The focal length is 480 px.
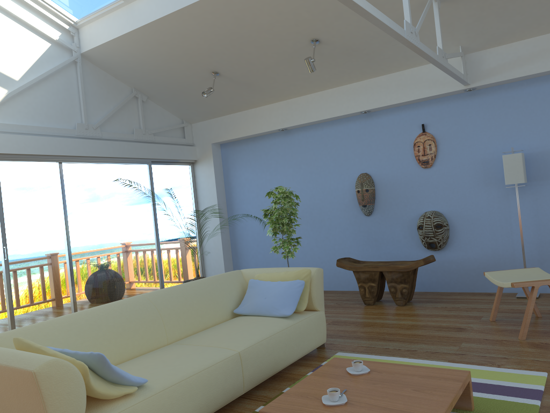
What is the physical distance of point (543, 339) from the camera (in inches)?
137

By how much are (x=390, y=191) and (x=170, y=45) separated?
3073mm

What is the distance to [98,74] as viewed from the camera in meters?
5.97

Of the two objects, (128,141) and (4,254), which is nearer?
(4,254)

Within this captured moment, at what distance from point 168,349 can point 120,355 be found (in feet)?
0.95

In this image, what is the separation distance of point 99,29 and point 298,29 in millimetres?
2363

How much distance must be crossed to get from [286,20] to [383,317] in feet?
10.1

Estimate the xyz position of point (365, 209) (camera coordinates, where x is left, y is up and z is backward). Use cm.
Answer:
(-111, -4, -586)

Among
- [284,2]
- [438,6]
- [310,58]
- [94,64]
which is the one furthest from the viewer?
[94,64]

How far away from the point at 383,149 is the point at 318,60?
1328 mm

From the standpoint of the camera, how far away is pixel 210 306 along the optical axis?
3.62 m

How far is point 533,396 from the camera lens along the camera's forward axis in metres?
2.56

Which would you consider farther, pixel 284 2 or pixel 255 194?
pixel 255 194

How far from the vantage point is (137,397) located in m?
2.27

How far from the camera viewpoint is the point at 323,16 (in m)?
4.68

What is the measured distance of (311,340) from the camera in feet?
11.6

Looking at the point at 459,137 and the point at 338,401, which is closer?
the point at 338,401

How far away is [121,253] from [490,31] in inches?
190

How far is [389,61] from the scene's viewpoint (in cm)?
524

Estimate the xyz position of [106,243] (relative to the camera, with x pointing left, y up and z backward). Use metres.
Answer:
(2.06, -0.46, -5.82)

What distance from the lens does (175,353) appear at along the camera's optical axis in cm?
287

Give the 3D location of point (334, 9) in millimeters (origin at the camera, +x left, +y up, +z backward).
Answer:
(-570, 1885, -4574)

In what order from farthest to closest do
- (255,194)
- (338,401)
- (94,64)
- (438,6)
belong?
(255,194) > (94,64) > (438,6) > (338,401)
